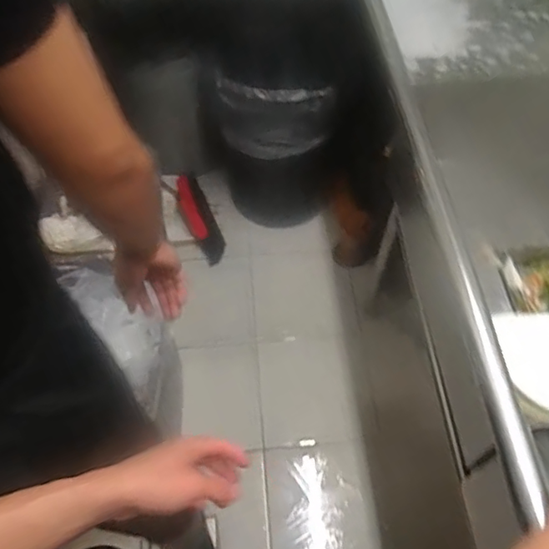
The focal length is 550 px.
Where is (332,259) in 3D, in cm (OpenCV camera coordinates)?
(18.7, -4.7, 178.2)

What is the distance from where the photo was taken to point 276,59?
4.943 ft

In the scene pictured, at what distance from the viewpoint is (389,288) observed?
1.67 metres

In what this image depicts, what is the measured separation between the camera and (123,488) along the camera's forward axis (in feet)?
1.56

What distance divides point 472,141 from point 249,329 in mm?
843

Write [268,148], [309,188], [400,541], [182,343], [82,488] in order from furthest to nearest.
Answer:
1. [309,188]
2. [182,343]
3. [268,148]
4. [400,541]
5. [82,488]

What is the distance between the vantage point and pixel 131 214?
20.86 inches

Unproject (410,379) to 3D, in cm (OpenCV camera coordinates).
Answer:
(38.5, 29.7, 157.2)

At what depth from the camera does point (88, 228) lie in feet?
4.05

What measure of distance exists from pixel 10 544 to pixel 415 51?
0.98 metres

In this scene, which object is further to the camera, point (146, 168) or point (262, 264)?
point (262, 264)

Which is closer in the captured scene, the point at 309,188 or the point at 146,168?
the point at 146,168

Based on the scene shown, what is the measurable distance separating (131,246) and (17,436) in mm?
237

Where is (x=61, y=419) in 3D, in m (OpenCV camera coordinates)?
(-0.184, 0.125, 0.479)

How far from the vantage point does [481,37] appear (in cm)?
107.0

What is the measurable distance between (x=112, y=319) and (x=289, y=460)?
0.63 meters

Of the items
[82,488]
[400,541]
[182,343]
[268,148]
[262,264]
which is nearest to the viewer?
[82,488]

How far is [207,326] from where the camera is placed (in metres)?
1.68

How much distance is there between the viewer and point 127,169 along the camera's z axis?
460 millimetres

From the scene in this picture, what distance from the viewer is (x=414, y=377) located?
156.9cm

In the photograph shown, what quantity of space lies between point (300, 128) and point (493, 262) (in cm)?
65.8

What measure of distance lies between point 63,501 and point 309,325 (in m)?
1.30

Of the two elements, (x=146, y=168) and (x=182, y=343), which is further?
(x=182, y=343)
